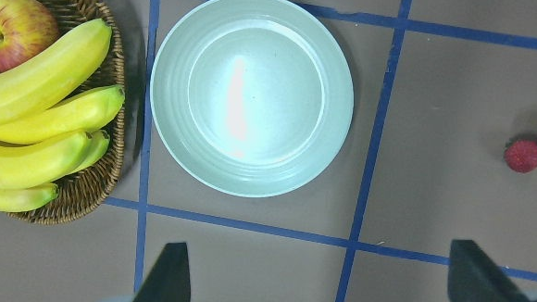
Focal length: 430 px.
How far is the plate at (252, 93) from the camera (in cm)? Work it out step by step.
Physical size ~ 19.5 cm
Edges: (150, 94), (352, 94)
Apparent size = 352 - 150 = 202 px
Depth = focal length * physical size / apparent size = 430 * 19.5 / 202 = 41.5 cm
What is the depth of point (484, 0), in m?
0.39
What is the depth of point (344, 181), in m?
0.46
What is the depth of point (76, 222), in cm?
50.5
